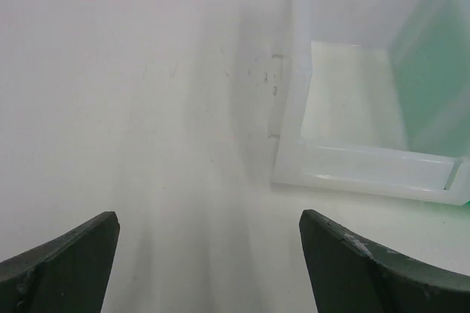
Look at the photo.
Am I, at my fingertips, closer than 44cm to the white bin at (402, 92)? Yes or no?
Yes

